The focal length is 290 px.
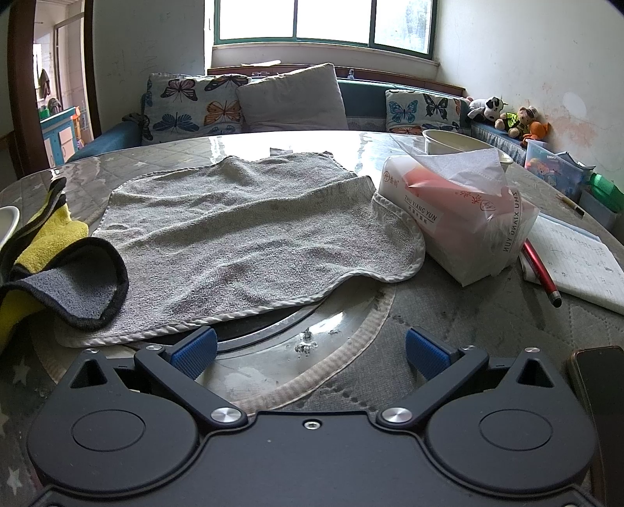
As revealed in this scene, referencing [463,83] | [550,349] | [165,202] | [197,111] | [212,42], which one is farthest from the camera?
[463,83]

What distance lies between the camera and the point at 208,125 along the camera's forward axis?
1.42 meters

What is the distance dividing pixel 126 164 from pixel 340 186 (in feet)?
1.15

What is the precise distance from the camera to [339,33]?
2.01 m

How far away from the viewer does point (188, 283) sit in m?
0.19

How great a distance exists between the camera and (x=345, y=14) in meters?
1.90

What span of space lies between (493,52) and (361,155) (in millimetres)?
2206

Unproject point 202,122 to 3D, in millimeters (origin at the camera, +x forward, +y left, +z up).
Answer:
(1402, 607, 755)

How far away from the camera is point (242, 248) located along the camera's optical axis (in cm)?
22.2

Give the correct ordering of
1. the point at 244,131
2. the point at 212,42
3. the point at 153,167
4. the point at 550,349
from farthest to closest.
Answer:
the point at 212,42
the point at 244,131
the point at 153,167
the point at 550,349

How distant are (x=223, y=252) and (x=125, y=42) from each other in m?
1.99

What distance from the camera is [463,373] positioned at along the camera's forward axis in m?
0.07

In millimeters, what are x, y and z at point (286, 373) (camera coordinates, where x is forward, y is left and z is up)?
(139, 14, -57)

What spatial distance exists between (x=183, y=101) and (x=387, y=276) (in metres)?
1.61

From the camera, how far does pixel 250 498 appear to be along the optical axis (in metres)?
0.03

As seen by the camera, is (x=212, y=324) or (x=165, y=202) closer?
(x=212, y=324)

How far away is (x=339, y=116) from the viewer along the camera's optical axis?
5.119ft

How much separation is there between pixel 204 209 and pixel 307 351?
18.5cm

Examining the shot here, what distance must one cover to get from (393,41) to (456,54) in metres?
0.60

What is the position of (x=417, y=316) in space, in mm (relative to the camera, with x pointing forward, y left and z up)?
(171, -64, -35)

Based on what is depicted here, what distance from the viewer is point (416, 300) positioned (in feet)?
0.59

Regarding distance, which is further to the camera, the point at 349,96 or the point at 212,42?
the point at 212,42

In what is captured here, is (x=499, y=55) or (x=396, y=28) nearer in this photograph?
(x=499, y=55)
